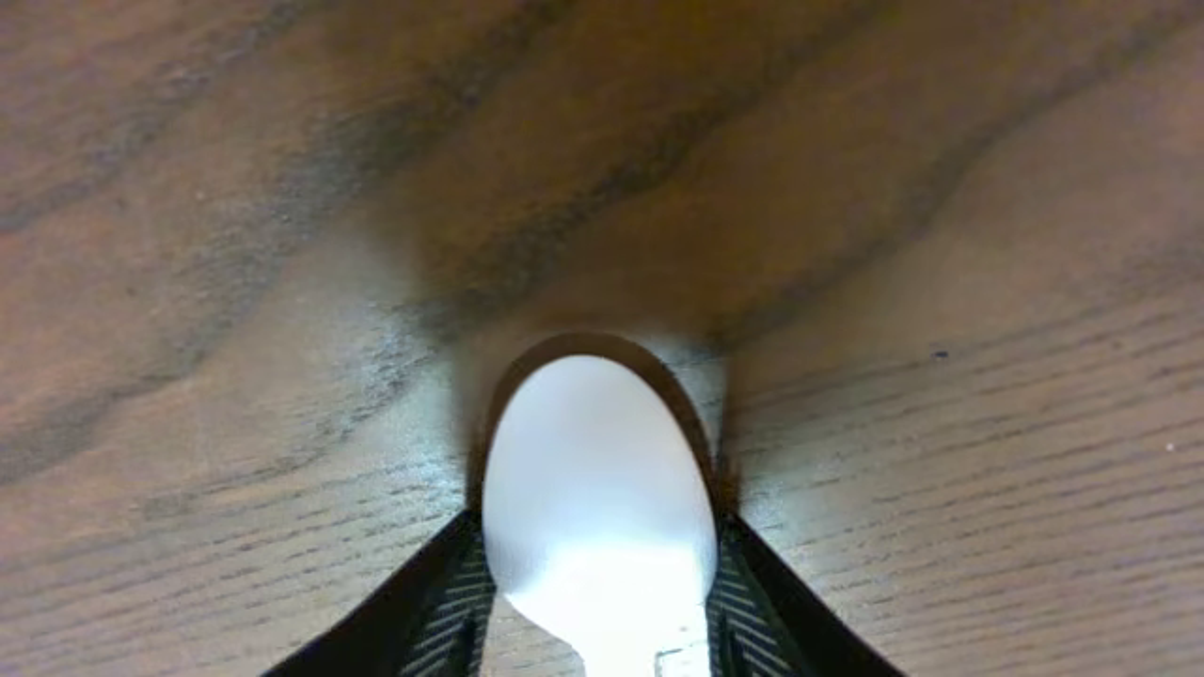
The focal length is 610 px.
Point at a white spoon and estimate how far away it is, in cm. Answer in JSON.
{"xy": [599, 523], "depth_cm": 8.5}
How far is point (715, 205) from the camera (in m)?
0.070
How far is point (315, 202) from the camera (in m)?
0.072
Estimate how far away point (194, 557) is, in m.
0.101
